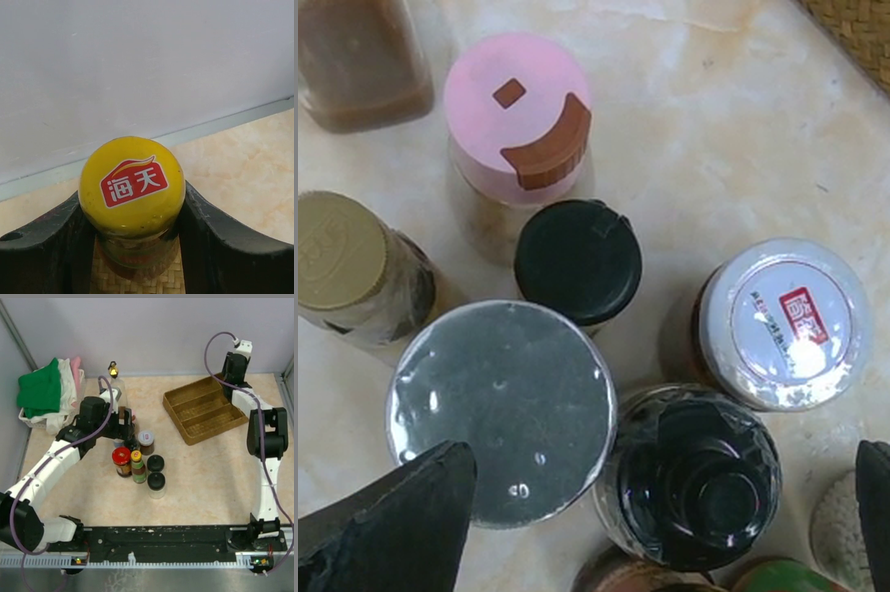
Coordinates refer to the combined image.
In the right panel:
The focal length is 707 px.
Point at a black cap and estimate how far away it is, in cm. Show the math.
Pixel: (579, 259)
Edge pixels: (522, 228), (635, 289)
Size in pixels = √((635 - 522)² + (289 - 228)²) = 128 px
Actual size ≈ 4.1 cm
Distance from the camera = focal length · actual size / size in pixels = 707 · 4.1 / 128 = 22.6 cm
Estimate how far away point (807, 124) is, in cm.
35.4
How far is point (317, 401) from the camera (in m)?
0.305
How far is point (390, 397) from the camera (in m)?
0.169
